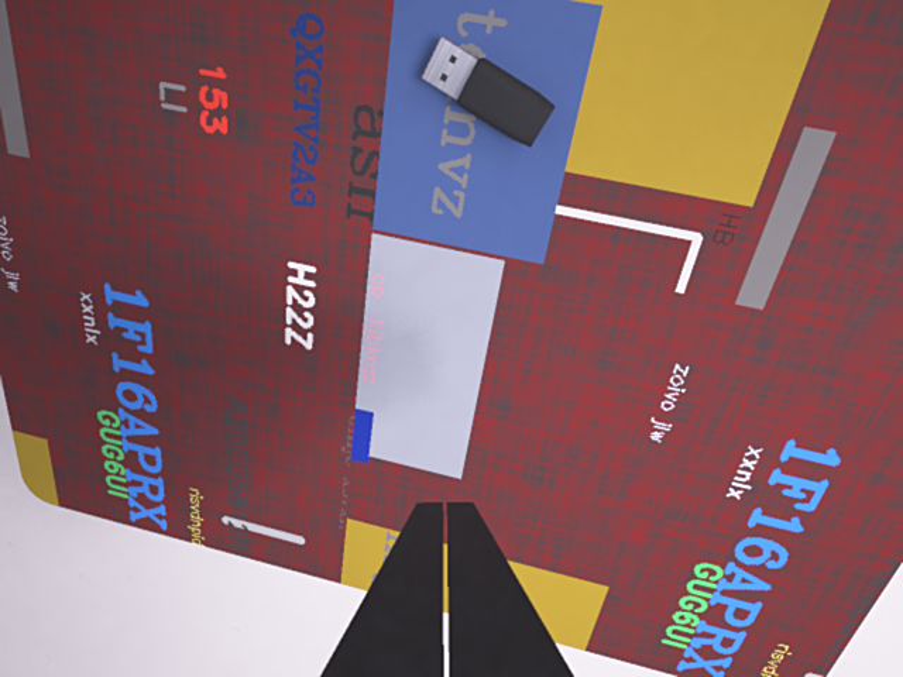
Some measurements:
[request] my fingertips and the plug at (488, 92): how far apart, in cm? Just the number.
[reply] 11.3
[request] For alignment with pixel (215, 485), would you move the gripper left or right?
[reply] left
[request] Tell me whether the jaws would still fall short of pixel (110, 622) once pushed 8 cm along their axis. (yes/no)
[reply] Yes
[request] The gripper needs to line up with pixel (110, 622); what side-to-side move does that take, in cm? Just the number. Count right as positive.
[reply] -17.7
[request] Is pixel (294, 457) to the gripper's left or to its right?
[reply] left
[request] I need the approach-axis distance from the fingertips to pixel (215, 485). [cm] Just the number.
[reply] 11.5
